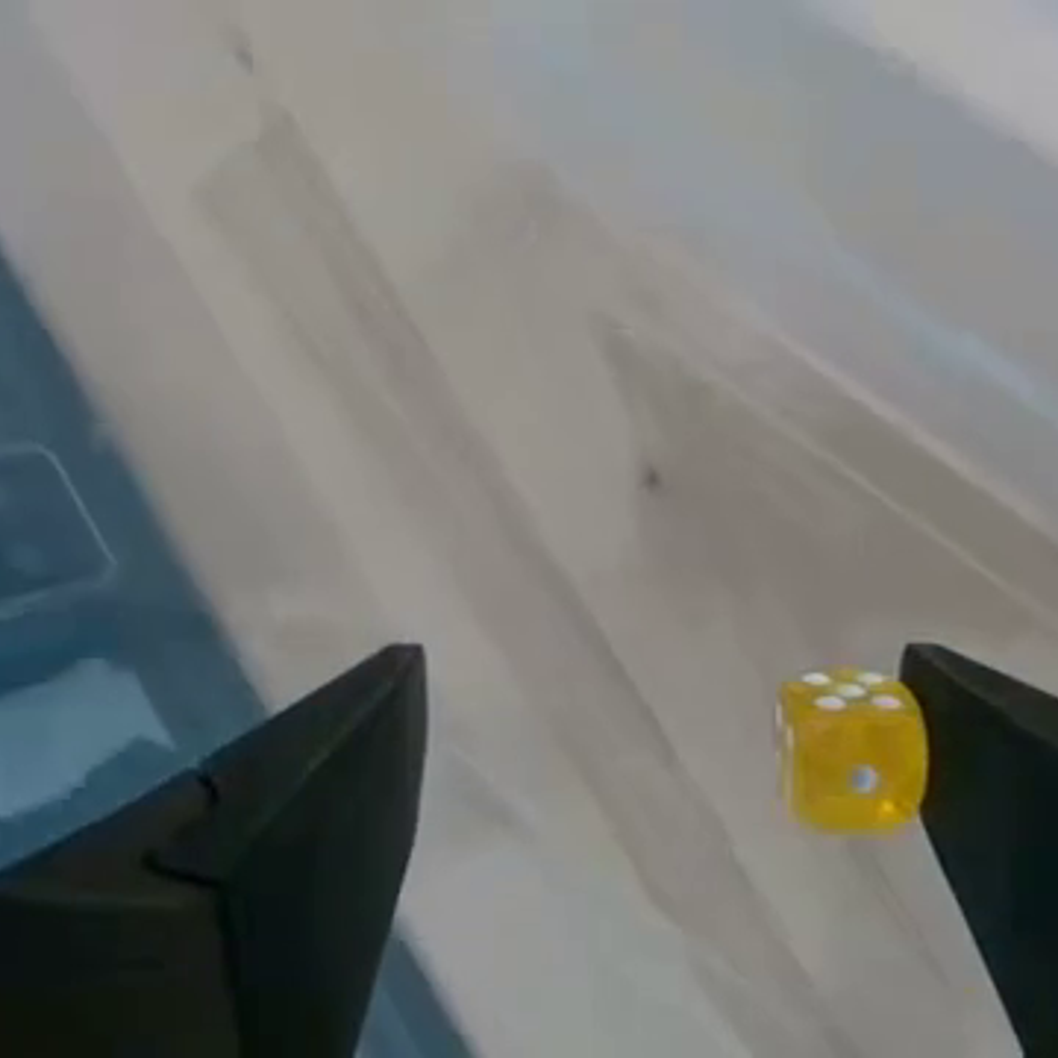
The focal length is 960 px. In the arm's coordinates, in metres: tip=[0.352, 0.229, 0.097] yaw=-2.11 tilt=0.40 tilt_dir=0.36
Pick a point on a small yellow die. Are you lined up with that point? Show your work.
Small yellow die: at (853, 733)
Spot straight below the gripper: (786, 555)
Offset right in the image ≈ 0.020 m
Offset up in the image ≈ -0.002 m
Image right, in the arm's axes = (cos(yaw), sin(yaw)) = (cos(-2.11), sin(-2.11)) = (-0.513, -0.858)
Image up, in the arm's axes = (-sin(yaw), cos(yaw)) = (0.858, -0.513)
Move = offset right × image right + offset up × image up = 0.020 × (-0.513, -0.858) + (-0.002) × (0.858, -0.513) = (-0.012, -0.016) m
New position = tip + move = (0.352, 0.229) + (-0.012, -0.016) = (0.340, 0.213) m
Distance to move = √((-0.012)² + (-0.016)²) = 0.02000 m
Lined up (within 0.02 m)? 0.02000 ≥ 0.02, so no
